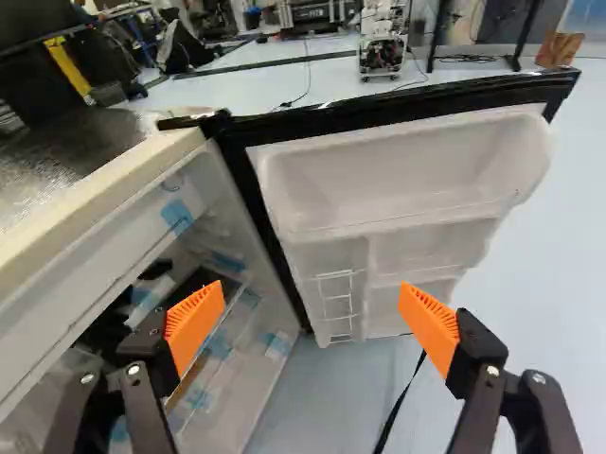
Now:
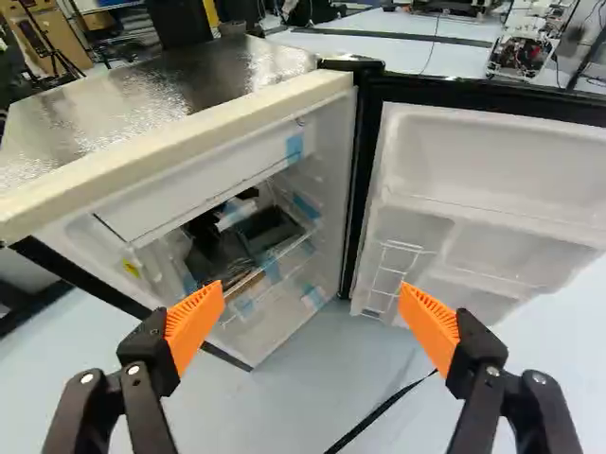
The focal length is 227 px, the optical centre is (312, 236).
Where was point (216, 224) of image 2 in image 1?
[125, 322]
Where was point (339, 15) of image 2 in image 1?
[217, 55]
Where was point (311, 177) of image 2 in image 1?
[218, 233]
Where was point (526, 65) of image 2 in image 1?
[390, 62]
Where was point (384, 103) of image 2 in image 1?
[247, 149]
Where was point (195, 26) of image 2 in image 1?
[62, 98]
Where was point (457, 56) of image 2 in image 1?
[333, 68]
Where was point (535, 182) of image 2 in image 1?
[420, 178]
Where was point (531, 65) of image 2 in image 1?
[394, 61]
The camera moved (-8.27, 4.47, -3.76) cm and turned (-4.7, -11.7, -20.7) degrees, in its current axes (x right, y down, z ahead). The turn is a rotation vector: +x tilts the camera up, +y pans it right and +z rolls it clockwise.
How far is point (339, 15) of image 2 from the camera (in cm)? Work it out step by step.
Match in image 1: (217, 55)
Lens distortion: small
With the camera's turn undone = (217, 55) rotated by (4.7, 11.7, 20.7) degrees = (336, 15)
Shift in x = 336 - 339 = -3 px, too small to triangulate
Depth by eye ≈ 457.3 cm
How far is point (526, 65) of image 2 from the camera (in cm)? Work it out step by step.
Match in image 1: (390, 62)
Lens distortion: too large to triangulate
Depth by eye ≈ 210.0 cm
